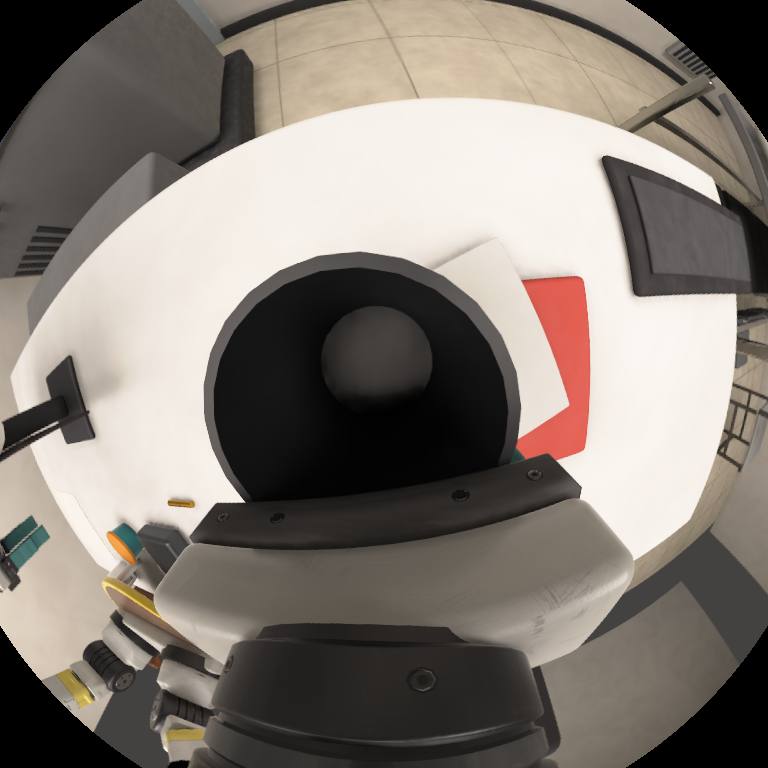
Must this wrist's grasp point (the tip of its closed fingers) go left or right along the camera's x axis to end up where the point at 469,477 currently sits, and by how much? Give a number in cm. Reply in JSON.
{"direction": "right", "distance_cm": 2.2}

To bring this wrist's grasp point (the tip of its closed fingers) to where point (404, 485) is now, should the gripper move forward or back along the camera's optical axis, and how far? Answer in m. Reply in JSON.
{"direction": "back", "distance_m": 0.072}

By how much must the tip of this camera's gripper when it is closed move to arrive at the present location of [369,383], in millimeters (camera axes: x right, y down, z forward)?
(-12, -24, 12)

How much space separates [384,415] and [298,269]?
15.1 centimetres

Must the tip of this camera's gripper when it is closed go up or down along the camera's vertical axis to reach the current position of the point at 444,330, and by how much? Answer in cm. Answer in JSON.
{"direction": "up", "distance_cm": 4.6}

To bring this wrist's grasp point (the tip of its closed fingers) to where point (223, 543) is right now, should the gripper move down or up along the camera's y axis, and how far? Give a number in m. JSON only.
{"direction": "down", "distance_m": 0.020}

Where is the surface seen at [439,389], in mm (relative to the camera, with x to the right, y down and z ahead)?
(33, 3, 160)

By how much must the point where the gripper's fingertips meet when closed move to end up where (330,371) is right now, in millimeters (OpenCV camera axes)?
(-40, -33, 11)

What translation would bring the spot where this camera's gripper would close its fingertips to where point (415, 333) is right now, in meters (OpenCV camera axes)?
(0.020, -0.059, 0.003)

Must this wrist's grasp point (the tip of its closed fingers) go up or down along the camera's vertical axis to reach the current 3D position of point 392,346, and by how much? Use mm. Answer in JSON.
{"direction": "up", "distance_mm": 50}

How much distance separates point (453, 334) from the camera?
0.099 meters

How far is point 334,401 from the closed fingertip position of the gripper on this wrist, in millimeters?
40

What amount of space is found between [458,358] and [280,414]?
0.273 feet

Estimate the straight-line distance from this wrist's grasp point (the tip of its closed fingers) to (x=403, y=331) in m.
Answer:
0.062

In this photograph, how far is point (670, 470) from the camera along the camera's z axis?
1.030 ft

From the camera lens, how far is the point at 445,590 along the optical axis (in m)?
0.037

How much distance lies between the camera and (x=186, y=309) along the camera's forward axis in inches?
10.43

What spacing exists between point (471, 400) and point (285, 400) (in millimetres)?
86

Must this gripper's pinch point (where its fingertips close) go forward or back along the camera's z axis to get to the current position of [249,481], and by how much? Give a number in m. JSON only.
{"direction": "back", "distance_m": 0.103}

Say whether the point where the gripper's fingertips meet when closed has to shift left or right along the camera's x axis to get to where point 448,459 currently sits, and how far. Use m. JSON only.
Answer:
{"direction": "right", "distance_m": 0.025}
